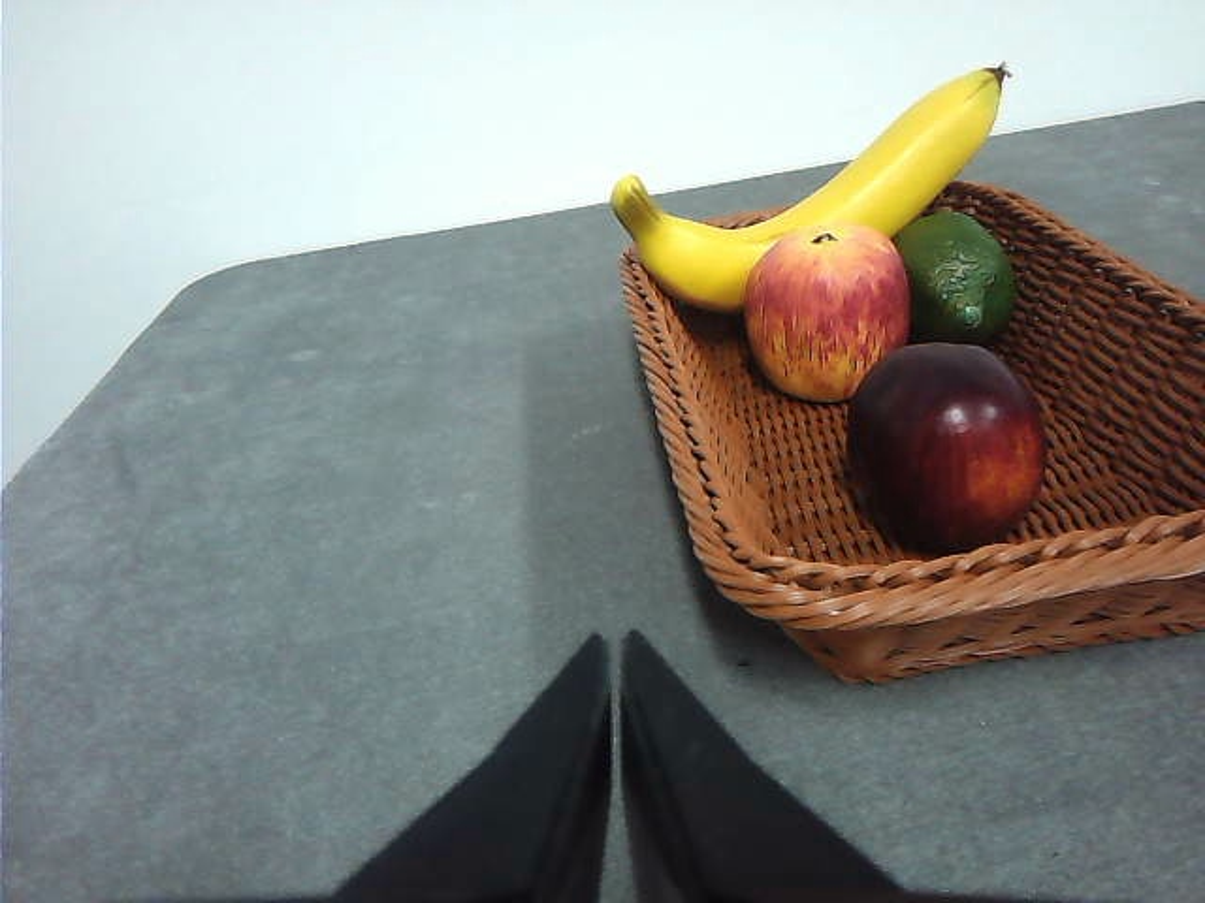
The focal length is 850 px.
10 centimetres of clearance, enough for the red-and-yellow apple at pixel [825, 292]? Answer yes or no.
Yes

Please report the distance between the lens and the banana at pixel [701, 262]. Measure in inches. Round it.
About 15 inches

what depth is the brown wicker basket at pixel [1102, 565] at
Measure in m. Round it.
About 0.20 metres

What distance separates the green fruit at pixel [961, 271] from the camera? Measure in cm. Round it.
About 37 centimetres

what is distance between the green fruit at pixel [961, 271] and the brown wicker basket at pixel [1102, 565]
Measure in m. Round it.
About 0.20 metres

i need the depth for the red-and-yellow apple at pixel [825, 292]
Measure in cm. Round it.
About 34 centimetres

